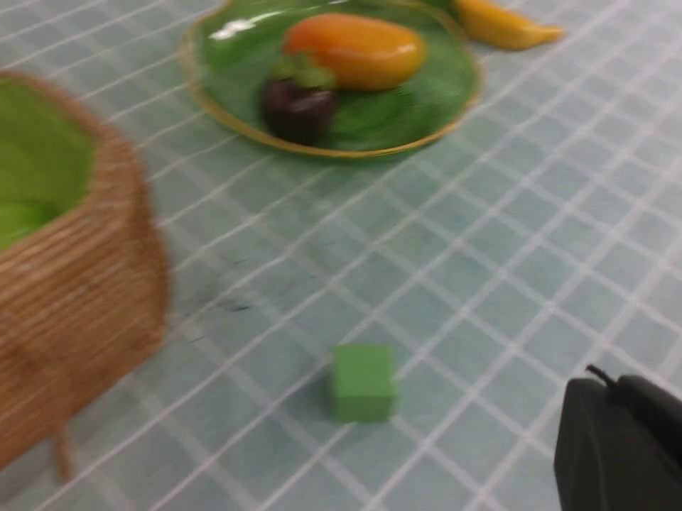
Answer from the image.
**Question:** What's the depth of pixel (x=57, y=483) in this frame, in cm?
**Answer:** Close to 35.6 centimetres.

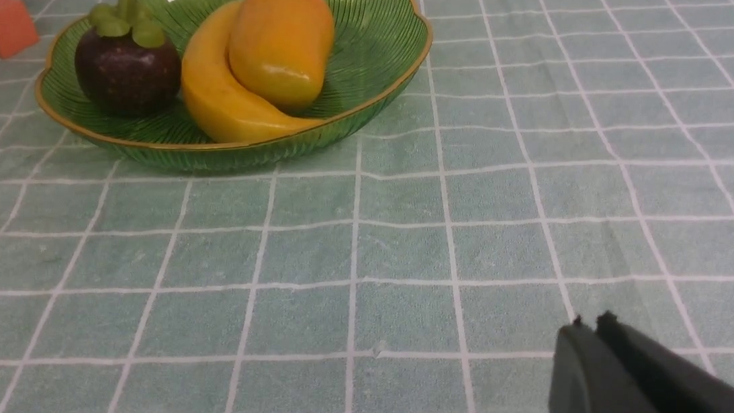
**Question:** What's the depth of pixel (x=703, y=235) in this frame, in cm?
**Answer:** Close to 29.9 centimetres.

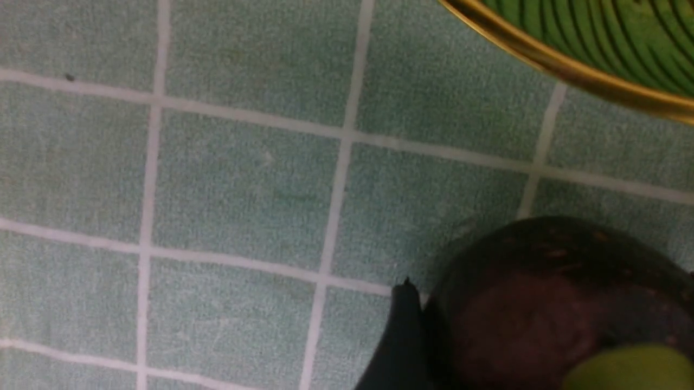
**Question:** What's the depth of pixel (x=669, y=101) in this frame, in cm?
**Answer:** Close to 8.9 centimetres.

